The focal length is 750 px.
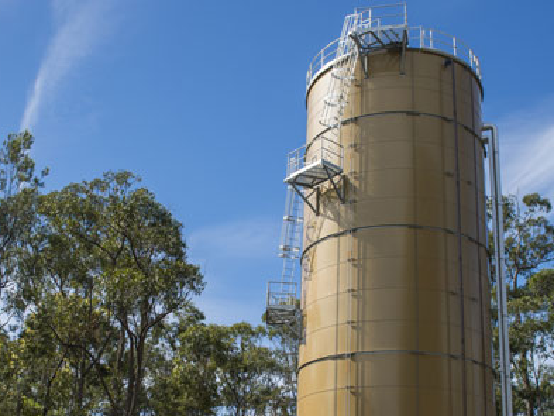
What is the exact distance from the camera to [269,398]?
150ft

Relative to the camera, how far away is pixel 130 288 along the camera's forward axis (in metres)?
29.6

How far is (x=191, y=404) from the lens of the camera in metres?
37.5

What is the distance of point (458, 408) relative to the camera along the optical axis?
1853 cm

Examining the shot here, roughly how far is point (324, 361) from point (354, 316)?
1502 mm

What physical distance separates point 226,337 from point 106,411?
7.16 meters

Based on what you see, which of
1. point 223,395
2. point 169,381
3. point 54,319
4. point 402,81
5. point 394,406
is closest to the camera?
point 394,406

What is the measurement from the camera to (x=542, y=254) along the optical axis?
45.1 metres

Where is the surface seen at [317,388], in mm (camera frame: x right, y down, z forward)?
(1077, 4769, 19895)

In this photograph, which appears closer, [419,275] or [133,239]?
[419,275]

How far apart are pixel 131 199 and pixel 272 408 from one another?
781 inches

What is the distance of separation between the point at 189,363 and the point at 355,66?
20330 millimetres

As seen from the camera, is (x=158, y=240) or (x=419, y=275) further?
(x=158, y=240)

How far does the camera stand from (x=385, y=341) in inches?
744

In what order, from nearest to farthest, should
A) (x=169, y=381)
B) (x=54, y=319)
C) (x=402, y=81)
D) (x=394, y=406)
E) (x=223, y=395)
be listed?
(x=394, y=406) → (x=402, y=81) → (x=54, y=319) → (x=169, y=381) → (x=223, y=395)

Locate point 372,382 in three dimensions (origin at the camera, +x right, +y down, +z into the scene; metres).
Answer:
(2.37, 4.32, 18.67)

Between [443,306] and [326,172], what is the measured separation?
5018 millimetres

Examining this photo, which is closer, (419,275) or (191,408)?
(419,275)

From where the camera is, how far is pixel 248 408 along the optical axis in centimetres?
4575

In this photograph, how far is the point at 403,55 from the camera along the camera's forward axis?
72.1 feet

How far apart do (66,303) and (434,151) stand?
17.1 metres

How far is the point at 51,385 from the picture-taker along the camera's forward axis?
3352 centimetres

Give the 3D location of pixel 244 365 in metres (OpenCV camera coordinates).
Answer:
(-1.89, 9.19, 43.62)
